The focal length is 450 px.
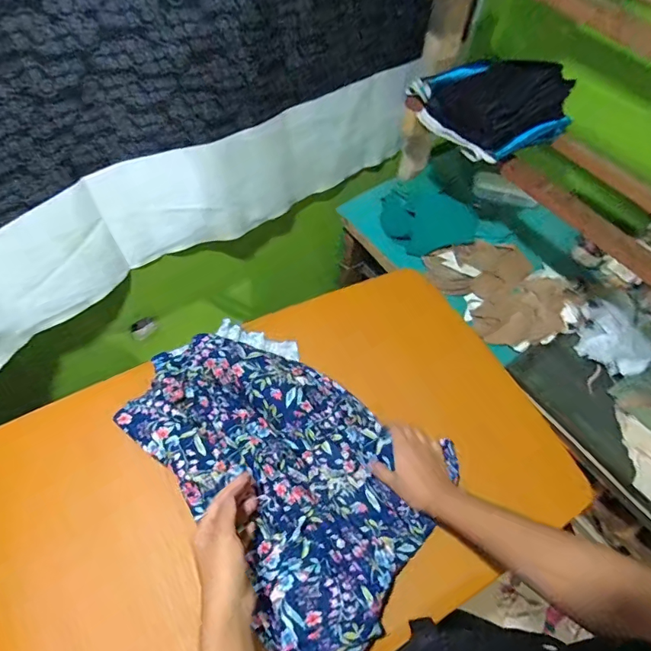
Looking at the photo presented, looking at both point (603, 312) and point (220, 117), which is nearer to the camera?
point (220, 117)

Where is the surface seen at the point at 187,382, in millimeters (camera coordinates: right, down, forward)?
(-201, 82, 649)

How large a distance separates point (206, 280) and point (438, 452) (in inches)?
29.59

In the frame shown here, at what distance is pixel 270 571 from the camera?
49.3 centimetres

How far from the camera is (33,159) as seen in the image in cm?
62.0

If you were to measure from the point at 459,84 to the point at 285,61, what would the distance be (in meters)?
0.303

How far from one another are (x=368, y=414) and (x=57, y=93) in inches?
23.76

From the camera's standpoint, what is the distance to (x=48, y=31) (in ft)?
1.781

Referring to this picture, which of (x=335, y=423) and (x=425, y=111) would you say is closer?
(x=335, y=423)

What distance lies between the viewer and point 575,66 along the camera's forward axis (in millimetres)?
906

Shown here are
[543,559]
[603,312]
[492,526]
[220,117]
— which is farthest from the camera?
[603,312]

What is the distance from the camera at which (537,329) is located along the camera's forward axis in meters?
0.871

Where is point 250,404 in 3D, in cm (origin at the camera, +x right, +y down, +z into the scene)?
(-10.6, 11.2, 63.3)

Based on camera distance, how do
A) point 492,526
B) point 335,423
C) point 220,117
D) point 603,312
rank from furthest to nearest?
point 603,312 > point 220,117 > point 335,423 > point 492,526

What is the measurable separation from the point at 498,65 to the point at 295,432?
2.335 feet

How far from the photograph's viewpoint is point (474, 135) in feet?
2.533

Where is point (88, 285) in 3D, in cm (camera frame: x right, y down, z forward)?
(-43.8, -7.4, 82.9)

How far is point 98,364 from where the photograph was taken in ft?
3.358

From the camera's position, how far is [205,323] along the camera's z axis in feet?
3.785

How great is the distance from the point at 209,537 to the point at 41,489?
33.3cm

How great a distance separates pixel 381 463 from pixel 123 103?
24.80 inches

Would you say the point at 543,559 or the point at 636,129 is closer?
the point at 543,559

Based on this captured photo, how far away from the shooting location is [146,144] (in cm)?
72.4
